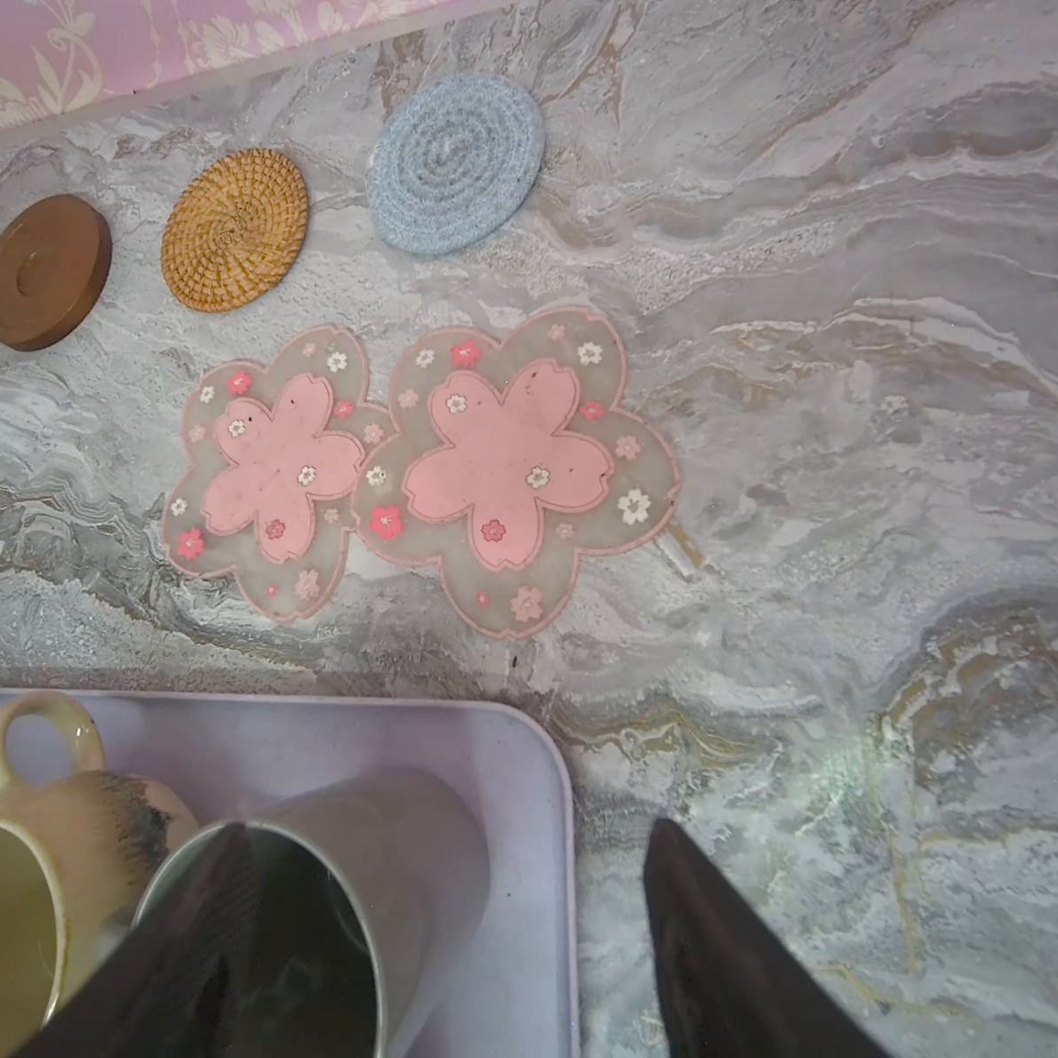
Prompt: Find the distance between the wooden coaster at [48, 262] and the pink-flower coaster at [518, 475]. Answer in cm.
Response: 37.2 cm

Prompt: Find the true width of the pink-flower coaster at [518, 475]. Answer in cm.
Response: 14.4 cm

